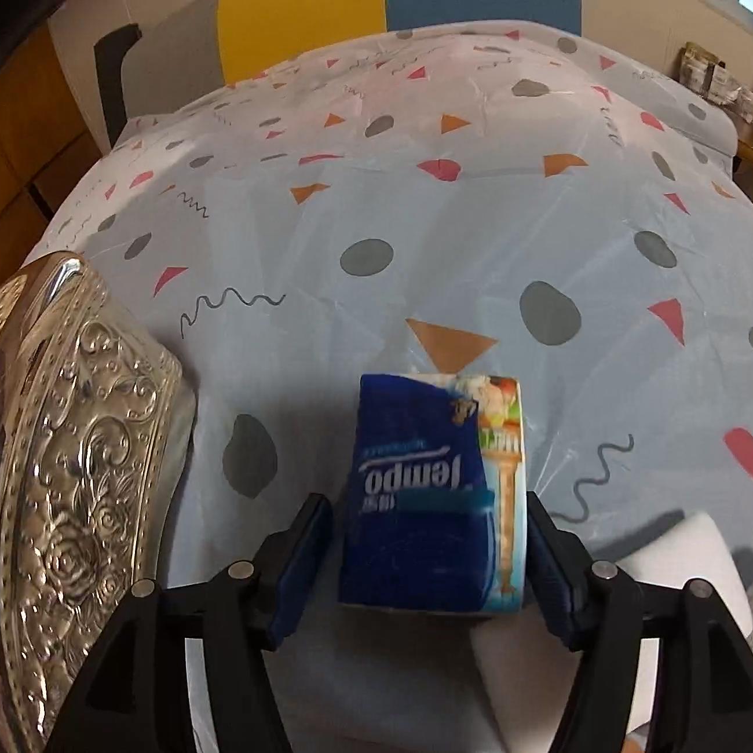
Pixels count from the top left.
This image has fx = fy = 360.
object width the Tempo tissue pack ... 5.1 centimeters
